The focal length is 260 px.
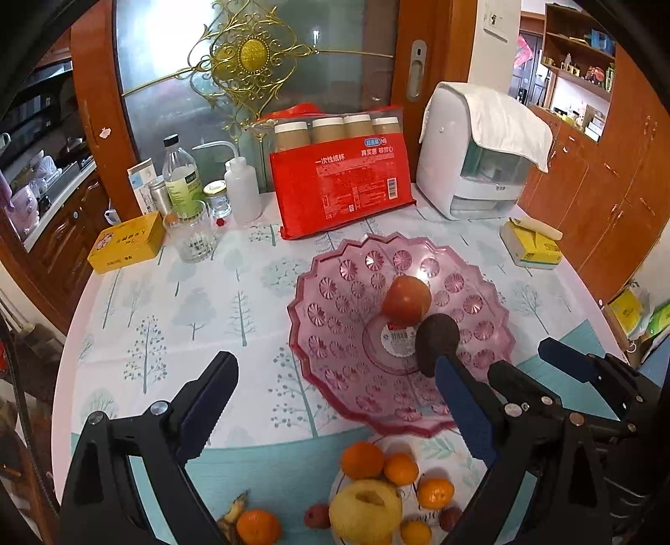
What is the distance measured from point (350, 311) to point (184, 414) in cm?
28.4

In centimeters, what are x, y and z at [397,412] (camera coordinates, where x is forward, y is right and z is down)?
(22.8, 6.4, 12.7)

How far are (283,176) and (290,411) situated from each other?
0.333m

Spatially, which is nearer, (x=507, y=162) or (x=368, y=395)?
(x=368, y=395)

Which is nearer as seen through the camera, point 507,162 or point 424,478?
point 424,478

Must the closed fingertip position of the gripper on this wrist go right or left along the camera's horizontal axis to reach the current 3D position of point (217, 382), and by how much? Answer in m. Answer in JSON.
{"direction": "left", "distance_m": 0.046}

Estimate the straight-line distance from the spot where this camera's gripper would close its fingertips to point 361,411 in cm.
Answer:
11.8

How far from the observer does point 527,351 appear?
315 mm

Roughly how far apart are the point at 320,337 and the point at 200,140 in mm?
507

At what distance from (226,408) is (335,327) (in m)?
0.169

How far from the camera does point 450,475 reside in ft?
0.703

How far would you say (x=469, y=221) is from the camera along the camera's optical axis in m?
0.518

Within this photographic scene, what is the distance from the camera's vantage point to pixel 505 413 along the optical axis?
2.49 inches

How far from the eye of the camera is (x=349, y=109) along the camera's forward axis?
49.5 cm

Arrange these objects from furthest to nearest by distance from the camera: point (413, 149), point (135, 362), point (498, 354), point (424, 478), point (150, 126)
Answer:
point (413, 149) → point (150, 126) → point (135, 362) → point (498, 354) → point (424, 478)

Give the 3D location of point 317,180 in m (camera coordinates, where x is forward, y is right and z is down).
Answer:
(0.392, -0.026, -0.168)

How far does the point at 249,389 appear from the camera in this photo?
0.926ft

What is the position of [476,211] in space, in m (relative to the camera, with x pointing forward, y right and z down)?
(0.515, 0.332, -0.170)

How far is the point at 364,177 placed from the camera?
43.0 cm

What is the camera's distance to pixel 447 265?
0.352 m

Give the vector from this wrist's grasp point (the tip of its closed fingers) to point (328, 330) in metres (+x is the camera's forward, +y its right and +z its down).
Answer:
(0.176, -0.006, 0.021)

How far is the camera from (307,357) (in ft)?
0.803

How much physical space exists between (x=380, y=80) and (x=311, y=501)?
0.734m

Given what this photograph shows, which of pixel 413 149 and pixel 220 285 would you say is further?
pixel 413 149

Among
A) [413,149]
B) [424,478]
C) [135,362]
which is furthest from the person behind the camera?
[413,149]

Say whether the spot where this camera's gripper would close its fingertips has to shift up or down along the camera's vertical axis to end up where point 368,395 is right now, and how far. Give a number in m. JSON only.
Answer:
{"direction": "down", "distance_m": 0.083}

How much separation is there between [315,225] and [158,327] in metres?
0.308
